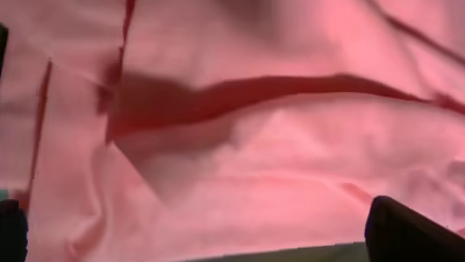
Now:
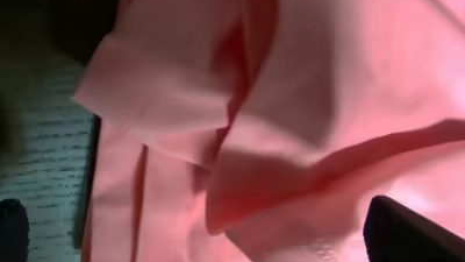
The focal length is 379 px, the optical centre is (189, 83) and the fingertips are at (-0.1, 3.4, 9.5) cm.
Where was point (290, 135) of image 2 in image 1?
[179, 61]
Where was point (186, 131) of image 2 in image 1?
[85, 46]
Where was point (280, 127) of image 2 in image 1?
[169, 52]
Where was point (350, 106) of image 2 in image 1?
[236, 41]
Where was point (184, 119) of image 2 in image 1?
[79, 33]
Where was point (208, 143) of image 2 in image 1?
[111, 64]
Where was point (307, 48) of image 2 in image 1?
out of view
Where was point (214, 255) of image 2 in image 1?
[117, 178]
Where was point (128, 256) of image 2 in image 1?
[29, 165]
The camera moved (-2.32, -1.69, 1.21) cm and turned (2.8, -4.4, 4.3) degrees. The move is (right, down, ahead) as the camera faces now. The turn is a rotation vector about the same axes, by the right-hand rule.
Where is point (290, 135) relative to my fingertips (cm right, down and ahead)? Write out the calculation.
Match in image 1: (179, 61)
Lens distortion: small
Corrected for the turn = (179, 61) rotated by (-2.8, 4.4, -4.3) degrees = (207, 79)
Shift in x = 207 - 290 = -83 px
Pixels from centre = 207 - 189 = 18 px
Depth = (focal length × move right - pixels from centre × move ahead) / shift = (379 × (-2.32) - 18 × 1.21) / (-83) = (-879.28 - 21.78) / (-83) = -901.06 / (-83) = 10.9 cm
Right of the camera = (x - centre x) × depth / focal length = (290 - 189) × 10.9 / 379 = 2.9 cm
Down from the camera = (y - centre y) × depth / focal length = (135 - 83) × 10.9 / 379 = 1.5 cm
From the fingertips = (right, down, depth) - fingertips = (2.9, 1.5, 10.9) - (-0.1, 3.4, 9.5) = (3.0, -1.9, 1.4) cm
Between the fingers? no
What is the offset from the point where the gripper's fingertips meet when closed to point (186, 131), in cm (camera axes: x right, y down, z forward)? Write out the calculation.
Match in image 1: (85, 46)
Lens distortion: small
Corrected for the turn = (85, 46) rotated by (-2.8, 4.4, -4.3) degrees = (114, 72)
Shift in x = 114 - 186 = -72 px
Pixels from centre = 114 - 189 = -75 px
Depth = (focal length × move right - pixels from centre × move ahead) / shift = (379 × (-2.32) - (-75) × 1.21) / (-72) = (-879.28 - (-90.75)) / (-72) = -788.53 / (-72) = 11.0 cm
Right of the camera = (x - centre x) × depth / focal length = (186 - 189) × 11.0 / 379 = -0.1 cm
Down from the camera = (y - centre y) × depth / focal length = (131 - 83) × 11.0 / 379 = 1.4 cm
From the fingertips = (right, down, depth) - fingertips = (-0.1, 1.4, 11.0) - (-0.1, 3.4, 9.5) = (0.0, -2.0, 1.5) cm
Between the fingers? no
